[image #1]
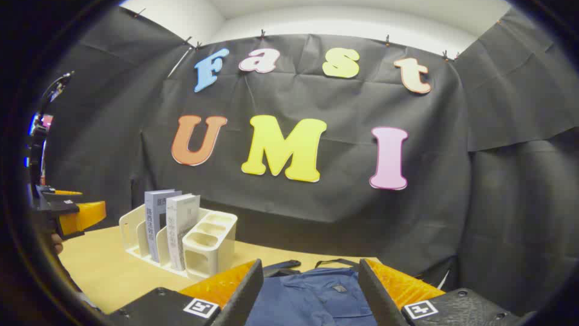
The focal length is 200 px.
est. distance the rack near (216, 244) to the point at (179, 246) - 11.9 centimetres.
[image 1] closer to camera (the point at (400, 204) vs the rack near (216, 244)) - The rack near (216, 244).
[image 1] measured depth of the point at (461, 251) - 52.1 centimetres.
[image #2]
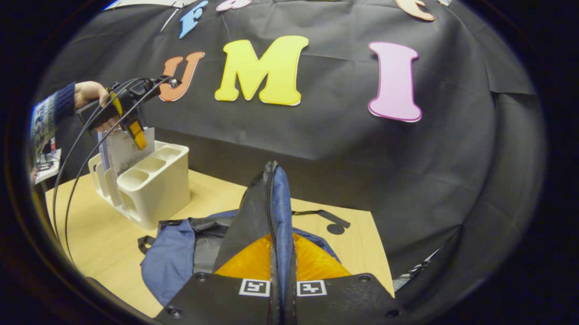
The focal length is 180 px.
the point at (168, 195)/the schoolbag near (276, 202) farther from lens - The point at (168, 195).
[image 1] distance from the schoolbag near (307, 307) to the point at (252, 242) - 56.2 centimetres.
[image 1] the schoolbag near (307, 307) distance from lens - 30.1 centimetres.
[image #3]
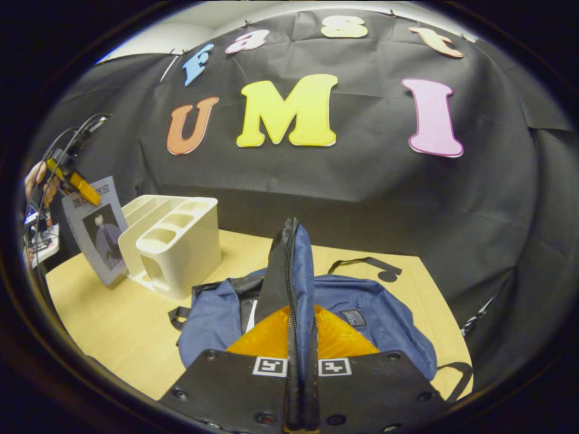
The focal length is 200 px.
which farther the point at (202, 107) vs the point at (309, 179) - The point at (202, 107).
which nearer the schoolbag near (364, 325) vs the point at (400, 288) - The schoolbag near (364, 325).
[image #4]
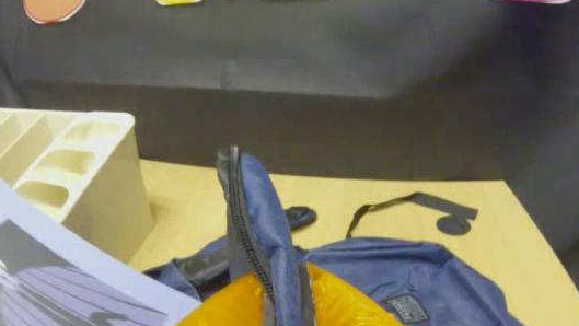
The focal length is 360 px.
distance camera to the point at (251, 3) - 54.2 centimetres.
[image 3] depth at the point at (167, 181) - 85.0 centimetres.
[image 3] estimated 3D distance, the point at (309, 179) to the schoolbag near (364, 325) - 46.4 centimetres.
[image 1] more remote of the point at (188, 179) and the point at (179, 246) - The point at (188, 179).
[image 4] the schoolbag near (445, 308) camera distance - 33.0 centimetres.
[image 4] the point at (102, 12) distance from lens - 62.7 centimetres.
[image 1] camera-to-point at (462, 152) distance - 64.8 centimetres.
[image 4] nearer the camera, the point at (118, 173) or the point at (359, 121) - The point at (118, 173).
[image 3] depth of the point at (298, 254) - 16.2 centimetres.
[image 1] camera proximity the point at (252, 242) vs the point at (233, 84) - The point at (252, 242).
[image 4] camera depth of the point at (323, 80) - 55.6 centimetres.
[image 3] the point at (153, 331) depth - 23.8 centimetres.
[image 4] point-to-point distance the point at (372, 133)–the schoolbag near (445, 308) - 35.0 centimetres.
